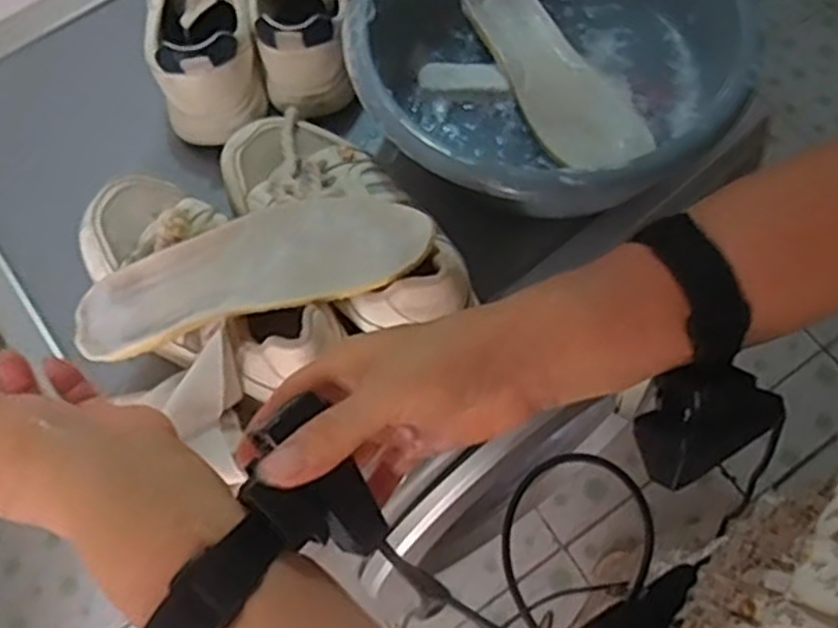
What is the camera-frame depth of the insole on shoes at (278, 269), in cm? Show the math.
Edge pixels: (75, 321), (434, 223)
Actual size across the line of sight ≈ 25.4 cm
Size in pixels = √((434 - 75)² + (321 - 223)²) = 372 px
Focal length ≈ 790 px
Depth = focal length · actual size / size in pixels = 790 · 25.4 / 372 = 53.9 cm
